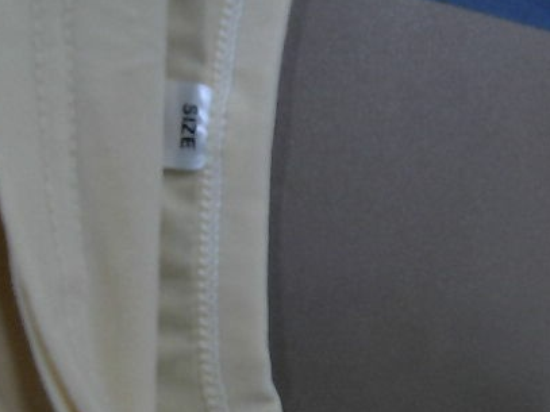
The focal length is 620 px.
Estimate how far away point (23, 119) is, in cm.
13.9
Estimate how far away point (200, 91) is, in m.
0.154
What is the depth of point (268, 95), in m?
0.160
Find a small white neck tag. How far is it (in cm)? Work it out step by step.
Position in the image: (187, 99)
Edge pixels: (184, 169), (189, 83)
Apparent span = √((189 - 184)² + (169 - 83)²) = 86 px
Actual span ≈ 2.1 cm
Distance from the camera = focal length · actual span / apparent span = 620 · 2.1 / 86 = 15.1 cm
